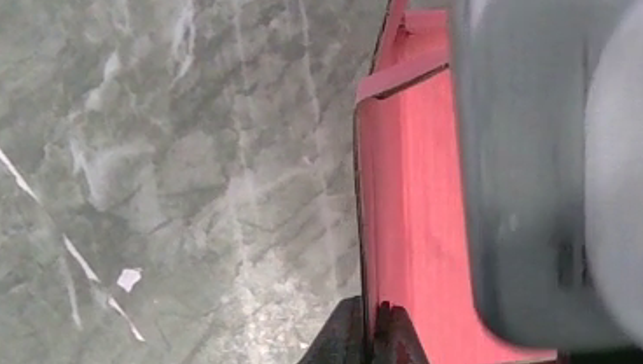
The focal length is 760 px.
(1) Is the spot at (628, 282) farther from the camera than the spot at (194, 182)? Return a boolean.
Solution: False
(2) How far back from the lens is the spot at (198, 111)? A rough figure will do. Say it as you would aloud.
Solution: Twenty-three centimetres
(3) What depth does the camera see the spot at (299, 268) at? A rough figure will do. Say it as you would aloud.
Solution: Twenty-five centimetres
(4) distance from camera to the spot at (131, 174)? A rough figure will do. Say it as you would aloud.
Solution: Twenty-four centimetres
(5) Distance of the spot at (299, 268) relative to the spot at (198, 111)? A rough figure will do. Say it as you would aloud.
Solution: Six centimetres
